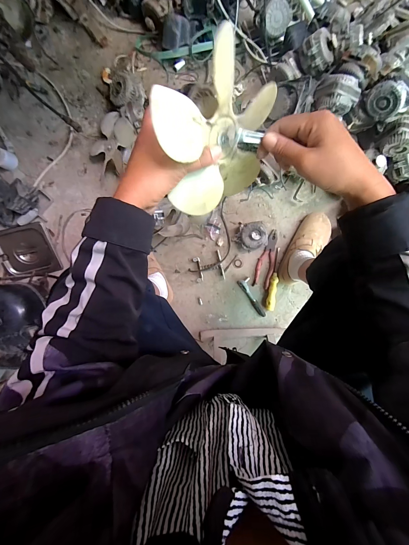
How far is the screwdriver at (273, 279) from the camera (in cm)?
80.8
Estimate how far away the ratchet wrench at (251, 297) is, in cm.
81.4
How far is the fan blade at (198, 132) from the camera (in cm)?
28.9
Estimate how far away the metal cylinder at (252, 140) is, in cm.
28.9
